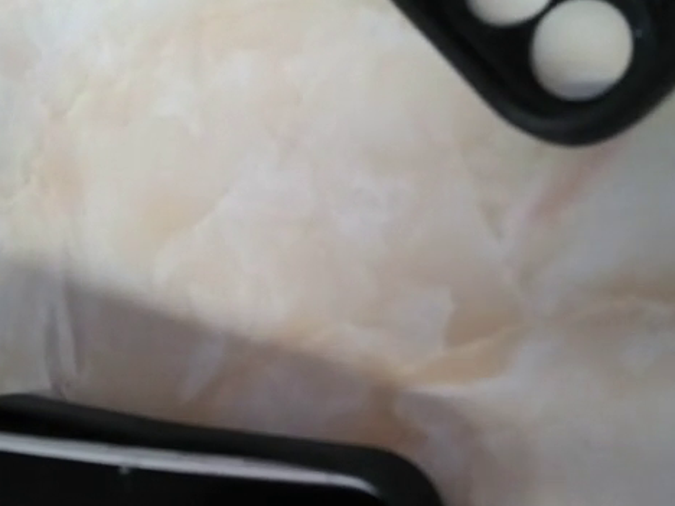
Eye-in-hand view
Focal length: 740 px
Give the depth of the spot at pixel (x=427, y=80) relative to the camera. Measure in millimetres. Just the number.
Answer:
128
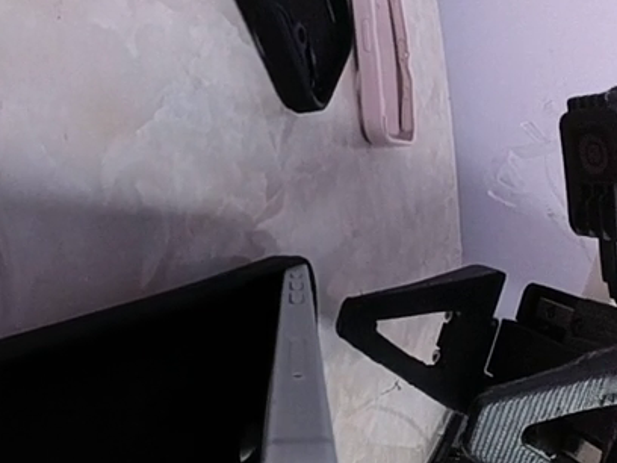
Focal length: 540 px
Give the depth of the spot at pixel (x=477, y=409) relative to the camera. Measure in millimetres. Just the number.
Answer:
118
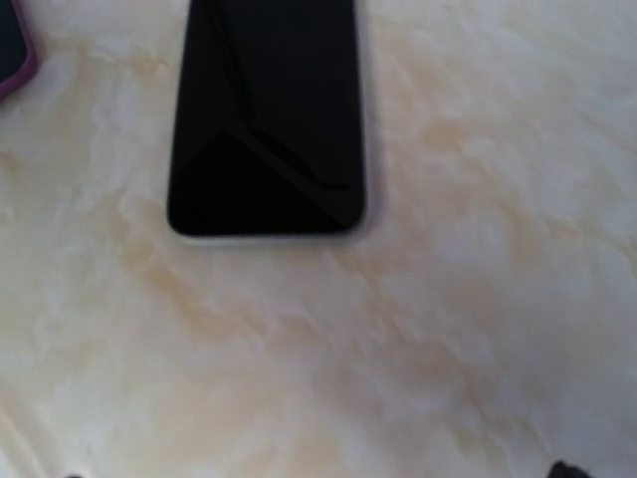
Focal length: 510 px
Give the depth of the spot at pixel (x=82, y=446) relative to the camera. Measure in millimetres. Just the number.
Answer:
164
